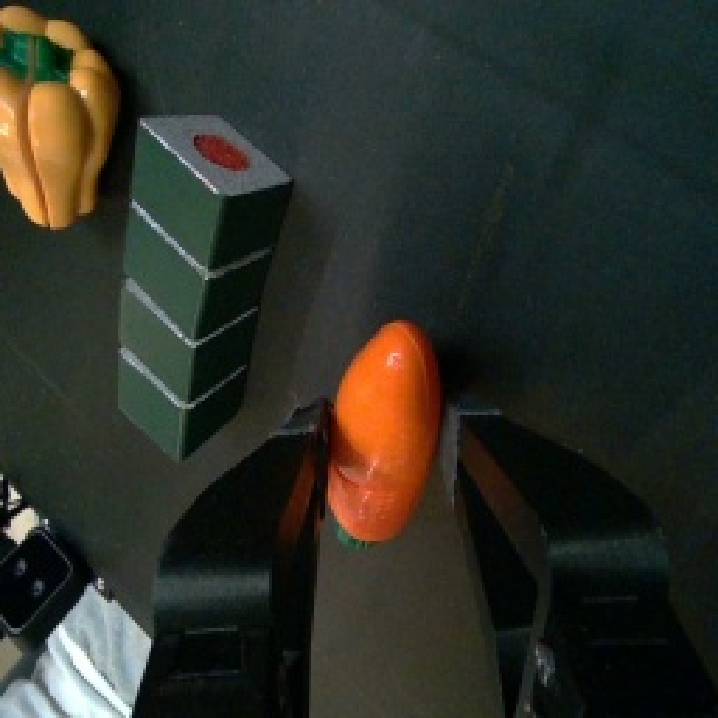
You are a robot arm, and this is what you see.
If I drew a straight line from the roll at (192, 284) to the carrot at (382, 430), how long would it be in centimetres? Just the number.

7.3

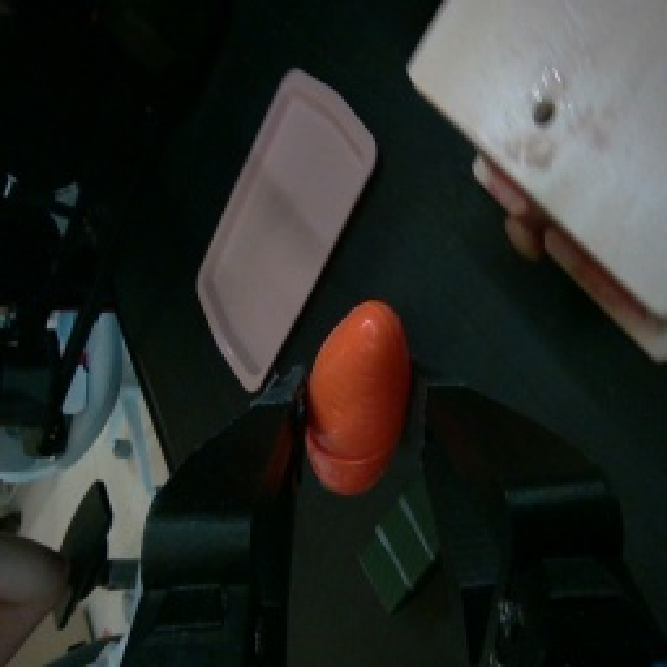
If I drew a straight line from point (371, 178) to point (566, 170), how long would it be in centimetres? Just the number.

21.8

